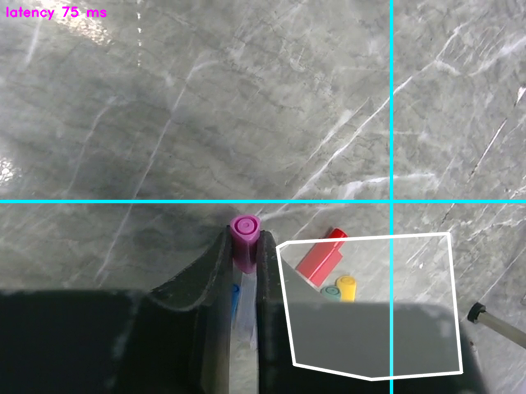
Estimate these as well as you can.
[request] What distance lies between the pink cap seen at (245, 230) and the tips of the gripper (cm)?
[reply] 1.9cm
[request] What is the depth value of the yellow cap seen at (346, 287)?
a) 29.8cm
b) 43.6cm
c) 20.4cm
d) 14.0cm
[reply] c)
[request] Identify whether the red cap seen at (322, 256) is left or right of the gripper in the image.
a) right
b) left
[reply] a)
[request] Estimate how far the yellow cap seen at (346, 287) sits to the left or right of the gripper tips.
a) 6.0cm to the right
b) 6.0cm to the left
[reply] a)
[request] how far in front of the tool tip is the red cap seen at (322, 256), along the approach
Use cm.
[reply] 0.9cm
